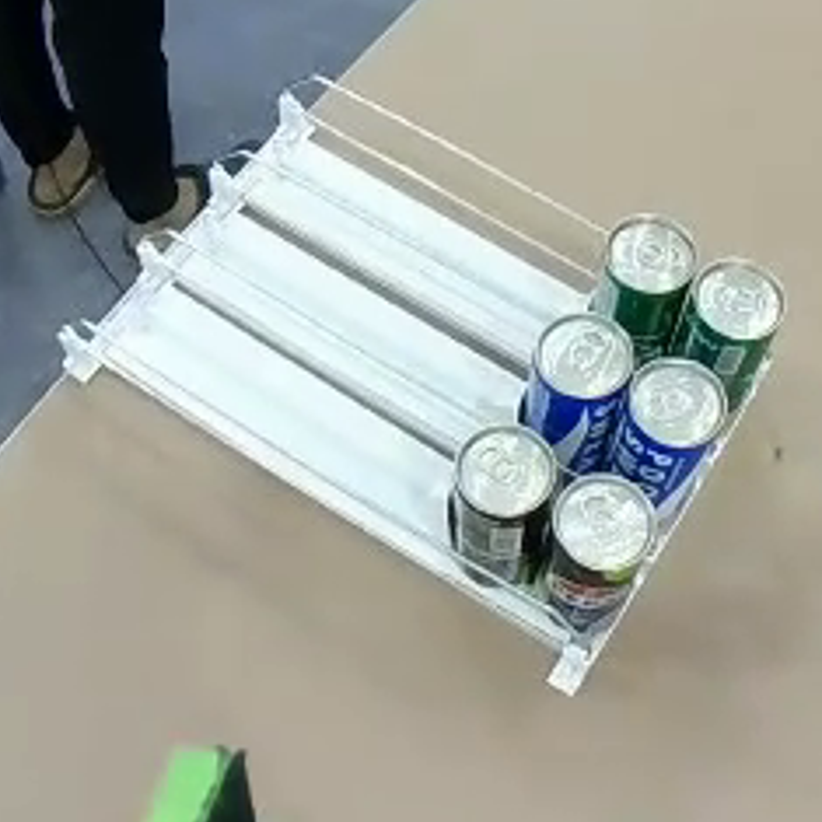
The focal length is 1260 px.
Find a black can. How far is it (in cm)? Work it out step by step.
Position in the image: (505, 466)
Opposite edges: (449, 498), (550, 509)
Apparent size = √((550 - 449)² + (509 - 498)²) = 102 px
Real size ≈ 5.1 cm
Depth = focal length × real size / apparent size = 1260 × 5.1 / 102 = 63.0 cm
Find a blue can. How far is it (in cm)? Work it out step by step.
Position in the image: (582, 358)
Opposite edges: (531, 381), (619, 403)
Apparent size = √((619 - 531)² + (403 - 381)²) = 91 px
Real size ≈ 4.6 cm
Depth = focal length × real size / apparent size = 1260 × 4.6 / 91 = 63.7 cm
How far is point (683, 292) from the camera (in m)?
0.689
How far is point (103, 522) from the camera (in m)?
0.716
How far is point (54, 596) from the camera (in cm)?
69.1
